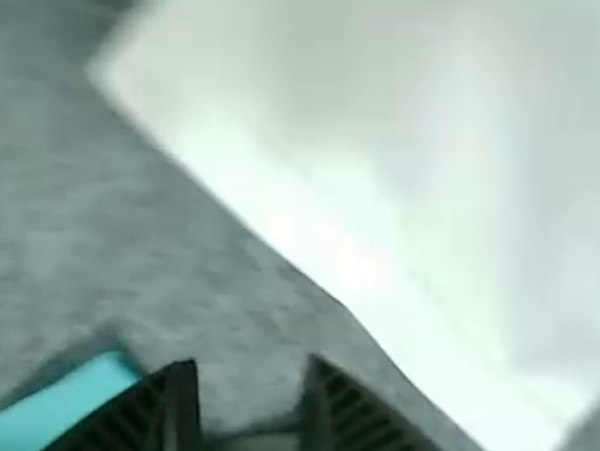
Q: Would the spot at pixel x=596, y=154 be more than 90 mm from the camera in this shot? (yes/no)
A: yes
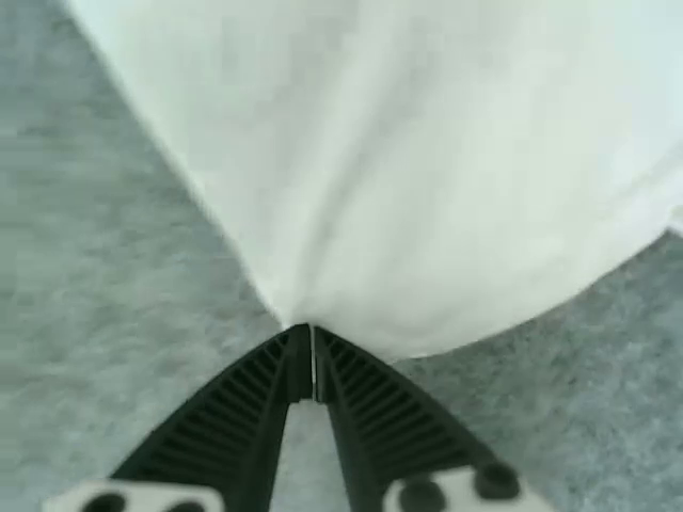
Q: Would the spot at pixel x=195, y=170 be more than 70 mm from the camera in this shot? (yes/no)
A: yes
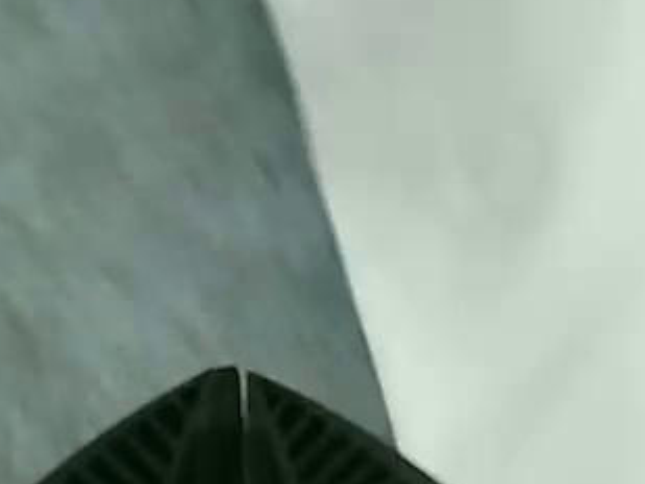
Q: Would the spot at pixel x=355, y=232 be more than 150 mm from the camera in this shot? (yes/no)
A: yes
